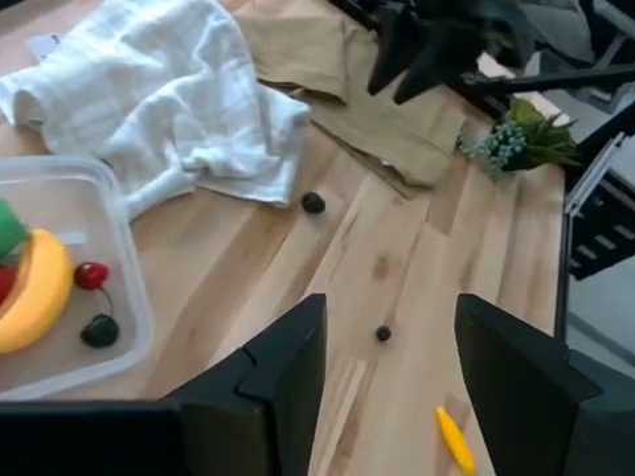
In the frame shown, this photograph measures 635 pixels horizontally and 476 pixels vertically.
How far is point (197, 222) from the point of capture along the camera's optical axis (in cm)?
43.7

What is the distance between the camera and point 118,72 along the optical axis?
0.417 m

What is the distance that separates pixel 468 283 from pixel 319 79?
33.7cm

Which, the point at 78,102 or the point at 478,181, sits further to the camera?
the point at 478,181

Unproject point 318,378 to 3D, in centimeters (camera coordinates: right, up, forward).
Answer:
(0.0, -3.0, 9.1)

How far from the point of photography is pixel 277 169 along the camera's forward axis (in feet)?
1.608

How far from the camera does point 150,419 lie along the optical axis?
0.036 meters

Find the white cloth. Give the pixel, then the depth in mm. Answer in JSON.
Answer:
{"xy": [185, 91], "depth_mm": 447}

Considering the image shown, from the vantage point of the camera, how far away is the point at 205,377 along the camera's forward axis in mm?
66

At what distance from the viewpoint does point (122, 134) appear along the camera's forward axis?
0.401 metres

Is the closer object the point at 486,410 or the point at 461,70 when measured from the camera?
the point at 486,410

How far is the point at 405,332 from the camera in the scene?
18.24 inches

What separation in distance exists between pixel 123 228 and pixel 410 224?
1.101 feet

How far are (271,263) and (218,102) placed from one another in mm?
188

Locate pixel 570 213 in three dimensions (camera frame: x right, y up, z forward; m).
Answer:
(0.434, 0.042, 0.692)

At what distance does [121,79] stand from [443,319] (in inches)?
16.43

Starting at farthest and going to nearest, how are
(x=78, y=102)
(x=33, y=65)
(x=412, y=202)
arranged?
(x=412, y=202) → (x=33, y=65) → (x=78, y=102)

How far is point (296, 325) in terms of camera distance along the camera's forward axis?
85mm
